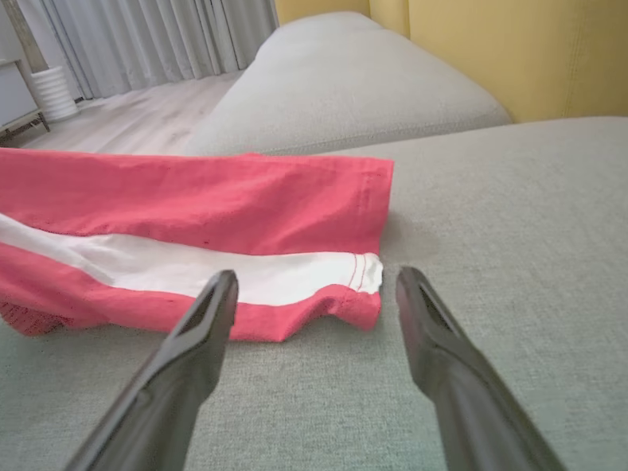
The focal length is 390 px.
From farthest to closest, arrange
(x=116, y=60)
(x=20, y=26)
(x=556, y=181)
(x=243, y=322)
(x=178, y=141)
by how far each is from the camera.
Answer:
(x=116, y=60), (x=20, y=26), (x=178, y=141), (x=556, y=181), (x=243, y=322)

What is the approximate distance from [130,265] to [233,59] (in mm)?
3717

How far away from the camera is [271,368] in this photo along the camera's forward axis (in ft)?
0.636

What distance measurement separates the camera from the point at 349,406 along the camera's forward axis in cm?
17.3

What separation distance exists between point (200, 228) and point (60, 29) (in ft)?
13.796

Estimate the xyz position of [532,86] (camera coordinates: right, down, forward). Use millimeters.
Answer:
(325, -222, 587)

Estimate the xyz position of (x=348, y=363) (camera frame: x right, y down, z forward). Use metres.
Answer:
(0.017, 0.063, 0.190)

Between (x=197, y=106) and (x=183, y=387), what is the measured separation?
2744mm

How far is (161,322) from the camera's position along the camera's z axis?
209mm

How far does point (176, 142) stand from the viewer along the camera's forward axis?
196.4cm

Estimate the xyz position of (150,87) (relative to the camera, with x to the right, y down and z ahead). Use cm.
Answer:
(-150.6, -136.9, 363.6)

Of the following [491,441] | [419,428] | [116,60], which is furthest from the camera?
[116,60]

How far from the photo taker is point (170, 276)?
23.1 centimetres

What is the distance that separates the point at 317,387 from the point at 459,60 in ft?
3.001

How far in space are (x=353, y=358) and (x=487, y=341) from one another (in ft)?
0.214

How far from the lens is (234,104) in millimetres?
795

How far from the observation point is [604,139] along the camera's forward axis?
362mm

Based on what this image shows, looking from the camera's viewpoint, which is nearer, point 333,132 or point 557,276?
point 557,276

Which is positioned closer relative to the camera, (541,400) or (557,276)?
(541,400)

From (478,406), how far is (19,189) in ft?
0.881

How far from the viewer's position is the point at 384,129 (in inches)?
23.51

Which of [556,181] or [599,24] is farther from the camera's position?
[599,24]

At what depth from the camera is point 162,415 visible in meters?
0.067
